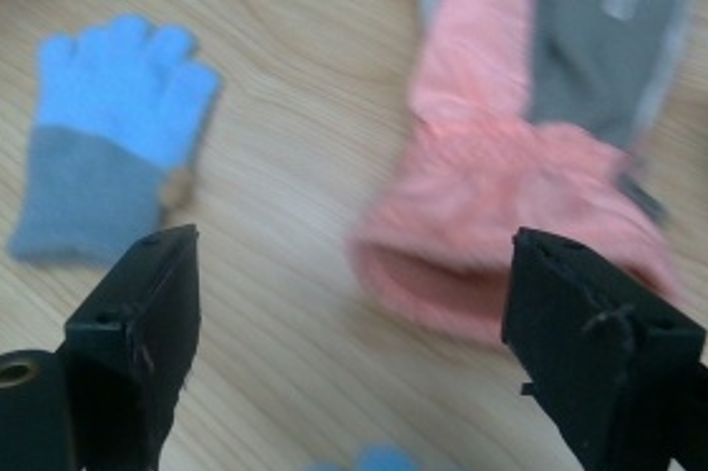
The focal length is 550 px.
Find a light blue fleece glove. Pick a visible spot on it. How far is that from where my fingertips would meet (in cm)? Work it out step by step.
Where the fingertips would meet: pixel (342, 273), depth ~ 11.2 cm
Light blue fleece glove: pixel (127, 89), depth ~ 24.2 cm
Forward = object depth - fingertip depth = 24.2 - 11.2 = 13.0 cm
Right of the fingertips ~ -8.5 cm
Down from the fingertips ~ -7.4 cm
Distance = sqrt(forward**2 + right**2 + down**2) = sqrt(13.0**2 + (-8.5)**2 + (-7.4)**2) = 17.2 cm
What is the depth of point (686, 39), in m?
0.247
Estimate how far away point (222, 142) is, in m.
0.238
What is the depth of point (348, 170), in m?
0.227
